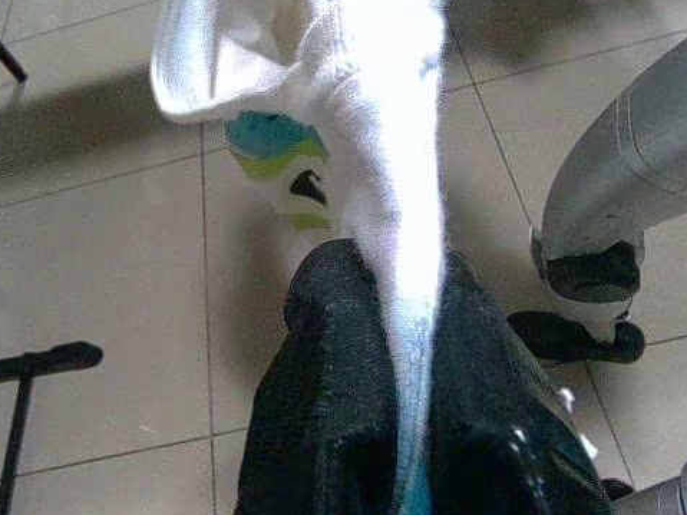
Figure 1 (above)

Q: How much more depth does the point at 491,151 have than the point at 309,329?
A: 0.979 m
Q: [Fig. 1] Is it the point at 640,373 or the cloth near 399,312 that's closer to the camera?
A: the cloth near 399,312
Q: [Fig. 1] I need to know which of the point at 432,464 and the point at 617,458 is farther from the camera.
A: the point at 617,458
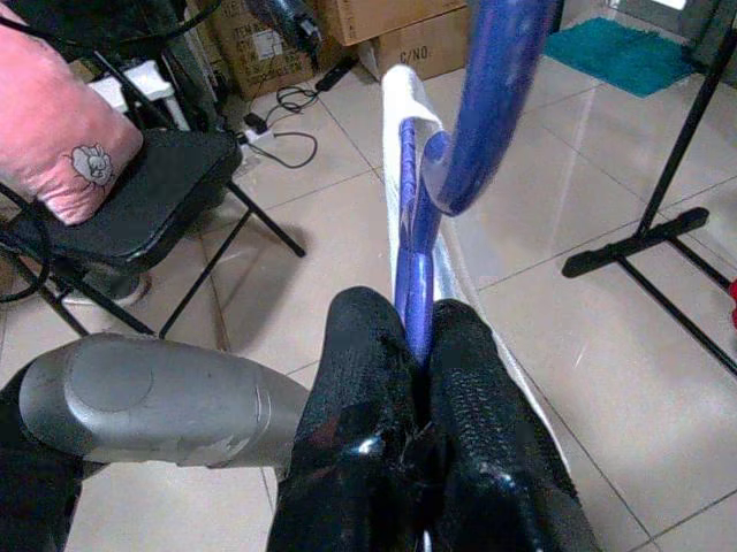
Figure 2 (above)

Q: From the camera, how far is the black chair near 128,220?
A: 0.830 m
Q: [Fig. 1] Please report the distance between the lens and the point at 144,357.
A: 0.938 m
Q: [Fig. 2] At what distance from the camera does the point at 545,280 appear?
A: 1.021 m
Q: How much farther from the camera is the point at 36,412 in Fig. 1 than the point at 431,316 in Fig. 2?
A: 0.857 m
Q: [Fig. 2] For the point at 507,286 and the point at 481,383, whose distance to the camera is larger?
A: the point at 507,286
